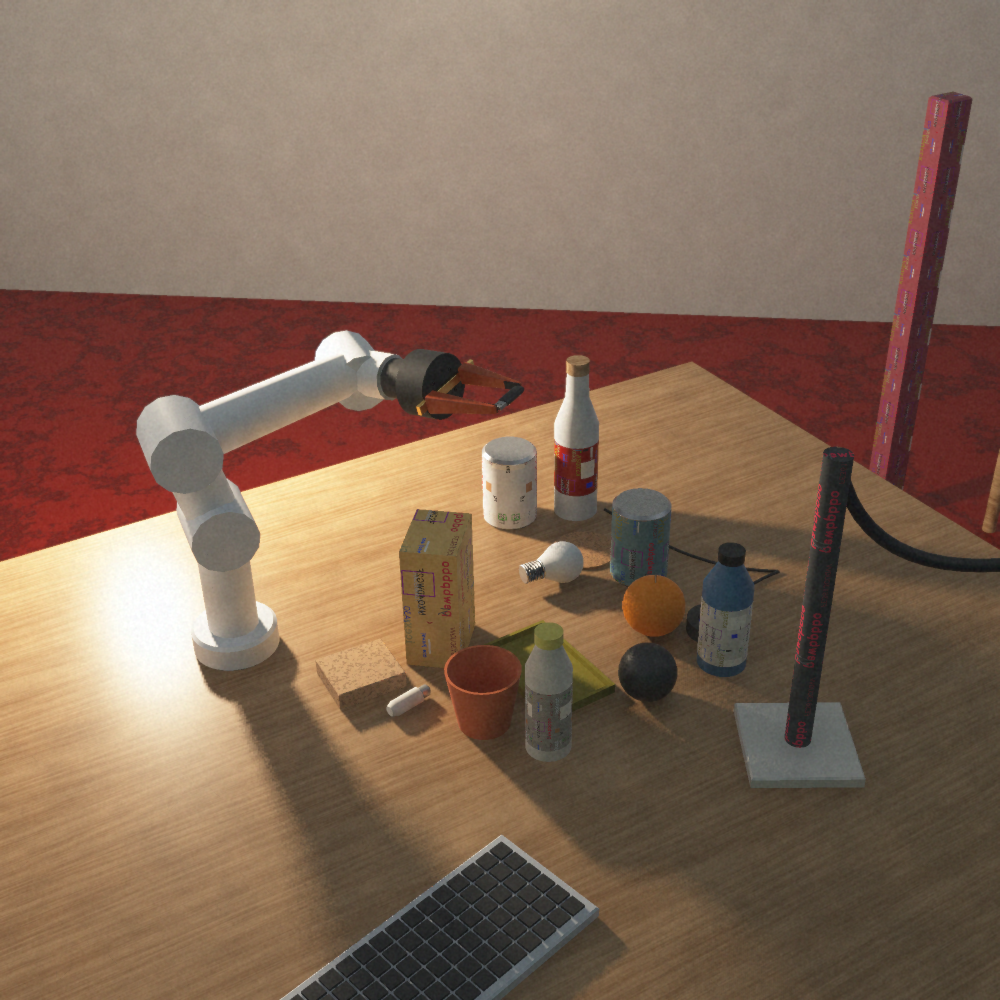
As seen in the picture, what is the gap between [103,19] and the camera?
11.795 feet

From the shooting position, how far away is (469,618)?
5.039 feet

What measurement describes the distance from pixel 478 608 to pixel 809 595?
47.9 centimetres

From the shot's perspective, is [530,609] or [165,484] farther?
[530,609]

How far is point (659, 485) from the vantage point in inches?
72.90

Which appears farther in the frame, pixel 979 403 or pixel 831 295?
pixel 831 295

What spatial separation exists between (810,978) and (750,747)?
280 mm

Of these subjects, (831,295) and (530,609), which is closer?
(530,609)

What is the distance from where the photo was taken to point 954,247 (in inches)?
142.98

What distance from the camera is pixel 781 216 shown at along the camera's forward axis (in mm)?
3648

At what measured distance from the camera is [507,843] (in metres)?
1.261

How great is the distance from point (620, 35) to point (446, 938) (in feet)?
9.298

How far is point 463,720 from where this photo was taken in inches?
55.00

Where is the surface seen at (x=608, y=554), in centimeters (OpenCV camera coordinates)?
(14.3, 7.2, 169.8)

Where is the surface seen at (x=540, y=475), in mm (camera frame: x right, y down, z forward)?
(59, -36, 1881)

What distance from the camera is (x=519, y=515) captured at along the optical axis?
1.744 m

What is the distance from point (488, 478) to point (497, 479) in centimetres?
1.6
